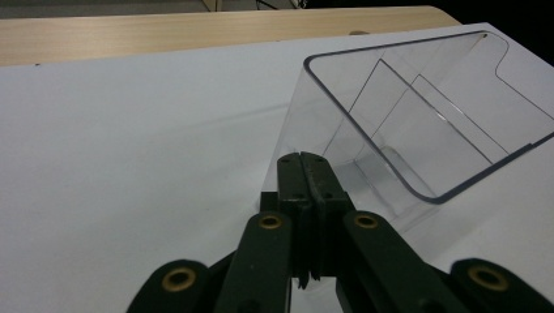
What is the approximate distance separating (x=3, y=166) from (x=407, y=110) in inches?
9.99

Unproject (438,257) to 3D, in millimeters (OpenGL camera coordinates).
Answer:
(103, -64, -179)

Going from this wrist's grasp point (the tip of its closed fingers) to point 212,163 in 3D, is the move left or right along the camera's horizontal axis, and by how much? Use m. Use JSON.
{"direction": "left", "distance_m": 0.051}

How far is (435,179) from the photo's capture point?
21.3 centimetres

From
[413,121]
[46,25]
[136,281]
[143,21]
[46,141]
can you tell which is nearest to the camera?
[136,281]

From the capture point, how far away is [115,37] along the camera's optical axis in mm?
272

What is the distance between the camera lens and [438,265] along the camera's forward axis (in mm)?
176

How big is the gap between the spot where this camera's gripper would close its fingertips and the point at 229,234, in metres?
0.068

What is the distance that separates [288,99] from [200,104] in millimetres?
72

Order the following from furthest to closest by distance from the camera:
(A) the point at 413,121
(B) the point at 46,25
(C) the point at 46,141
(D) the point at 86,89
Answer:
(B) the point at 46,25 > (A) the point at 413,121 > (D) the point at 86,89 > (C) the point at 46,141

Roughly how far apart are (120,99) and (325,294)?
0.183 metres

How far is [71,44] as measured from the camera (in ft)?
0.825

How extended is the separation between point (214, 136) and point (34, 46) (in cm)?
18.7

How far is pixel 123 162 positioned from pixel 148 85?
72 mm

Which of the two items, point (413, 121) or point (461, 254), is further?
point (413, 121)

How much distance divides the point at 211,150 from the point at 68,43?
0.184 m

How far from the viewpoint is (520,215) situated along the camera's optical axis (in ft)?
0.717

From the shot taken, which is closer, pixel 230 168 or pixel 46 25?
pixel 230 168

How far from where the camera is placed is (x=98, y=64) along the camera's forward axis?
0.214m

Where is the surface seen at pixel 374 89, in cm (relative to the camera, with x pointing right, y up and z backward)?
(5.9, 4.1, -17.1)

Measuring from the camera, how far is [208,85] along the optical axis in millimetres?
228

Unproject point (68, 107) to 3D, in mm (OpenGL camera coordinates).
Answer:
(-136, 32, -184)

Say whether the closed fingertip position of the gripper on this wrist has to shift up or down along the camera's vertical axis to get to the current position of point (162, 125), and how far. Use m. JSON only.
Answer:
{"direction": "up", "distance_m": 0.029}

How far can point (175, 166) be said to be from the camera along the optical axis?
0.176 m

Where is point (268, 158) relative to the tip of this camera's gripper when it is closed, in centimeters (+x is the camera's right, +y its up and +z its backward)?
(-1.5, 0.6, -8.3)

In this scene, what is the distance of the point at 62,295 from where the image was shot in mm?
124

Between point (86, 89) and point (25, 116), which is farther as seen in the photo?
point (86, 89)
